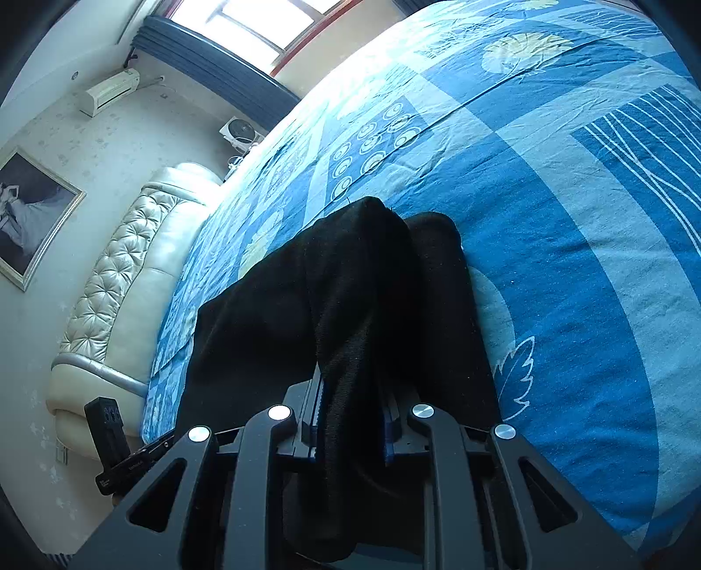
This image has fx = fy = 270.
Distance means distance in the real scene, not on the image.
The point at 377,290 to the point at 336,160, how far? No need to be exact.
0.28 m.

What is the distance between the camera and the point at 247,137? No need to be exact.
2.17 m.

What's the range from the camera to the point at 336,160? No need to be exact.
0.32 m.

